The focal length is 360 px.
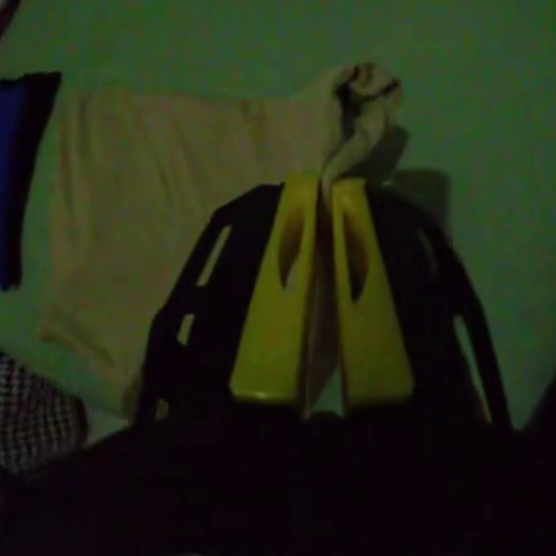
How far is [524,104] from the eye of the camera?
0.272 metres

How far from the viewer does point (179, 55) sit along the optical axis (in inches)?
14.99

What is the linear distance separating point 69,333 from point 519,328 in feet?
1.741

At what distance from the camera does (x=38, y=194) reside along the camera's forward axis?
467 millimetres

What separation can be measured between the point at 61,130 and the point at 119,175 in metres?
0.154

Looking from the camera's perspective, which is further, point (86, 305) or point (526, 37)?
point (86, 305)

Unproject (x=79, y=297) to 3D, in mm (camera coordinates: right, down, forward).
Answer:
(-259, 35, 439)

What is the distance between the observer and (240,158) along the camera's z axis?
35.9 cm

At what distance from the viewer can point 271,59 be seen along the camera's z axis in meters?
0.346

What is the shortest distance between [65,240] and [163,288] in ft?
0.556

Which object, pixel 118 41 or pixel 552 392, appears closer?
pixel 552 392

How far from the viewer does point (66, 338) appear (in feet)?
1.478

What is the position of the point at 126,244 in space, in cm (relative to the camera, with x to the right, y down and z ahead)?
(-18.1, -3.3, 40.8)

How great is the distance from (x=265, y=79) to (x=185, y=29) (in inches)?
5.89

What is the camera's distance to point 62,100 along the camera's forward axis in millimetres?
445

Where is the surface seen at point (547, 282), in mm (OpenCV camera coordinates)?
(255, 17, 281)

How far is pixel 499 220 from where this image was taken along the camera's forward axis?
0.958 feet

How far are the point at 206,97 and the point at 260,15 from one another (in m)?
0.122

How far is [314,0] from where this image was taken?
1.077ft

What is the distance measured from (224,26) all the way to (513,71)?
13.67 inches

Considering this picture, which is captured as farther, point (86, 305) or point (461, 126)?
point (86, 305)
